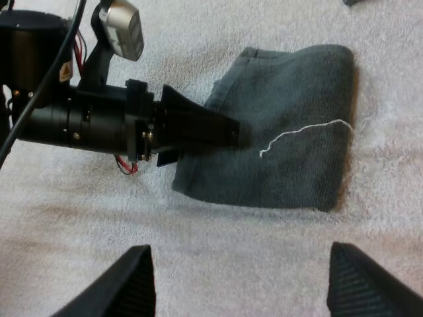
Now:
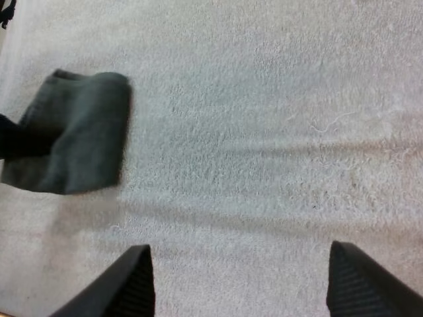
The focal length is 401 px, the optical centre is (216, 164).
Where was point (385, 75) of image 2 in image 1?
[378, 84]
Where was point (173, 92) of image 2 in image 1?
hidden
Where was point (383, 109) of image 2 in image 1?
[377, 118]
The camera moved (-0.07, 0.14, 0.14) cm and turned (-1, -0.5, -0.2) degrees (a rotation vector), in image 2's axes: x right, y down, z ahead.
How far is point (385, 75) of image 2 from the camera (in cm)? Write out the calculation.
Same point in image 1: (378, 84)
Lens distortion: small
Corrected for the turn = (378, 84) rotated by (1, 0.5, 0.2) degrees = (383, 77)
Parallax in x = 383 - 385 = -2 px, too small to triangulate
Estimated depth: about 32.7 cm
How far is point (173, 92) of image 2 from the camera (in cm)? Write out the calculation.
Same point in image 1: hidden, so can't triangulate
Estimated depth: about 46.6 cm
